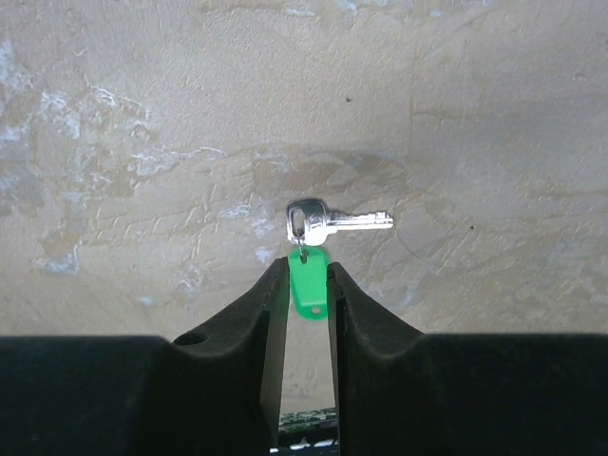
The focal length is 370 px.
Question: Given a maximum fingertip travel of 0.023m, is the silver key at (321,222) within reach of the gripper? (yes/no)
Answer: no

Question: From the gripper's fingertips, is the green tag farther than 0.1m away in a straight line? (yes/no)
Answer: no

